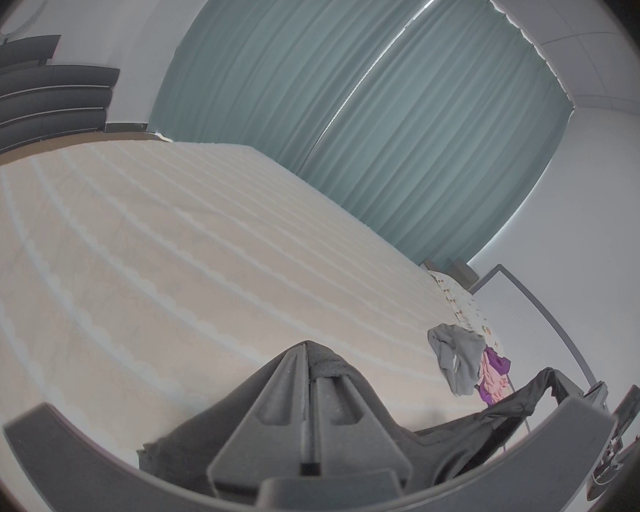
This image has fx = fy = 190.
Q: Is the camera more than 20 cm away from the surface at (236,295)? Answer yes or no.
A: yes
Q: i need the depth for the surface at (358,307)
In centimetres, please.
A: about 41.4 cm
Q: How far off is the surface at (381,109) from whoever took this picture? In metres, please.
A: about 1.092 m
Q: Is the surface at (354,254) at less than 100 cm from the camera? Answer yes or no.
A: yes
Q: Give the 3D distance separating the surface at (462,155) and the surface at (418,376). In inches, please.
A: about 61.4 in
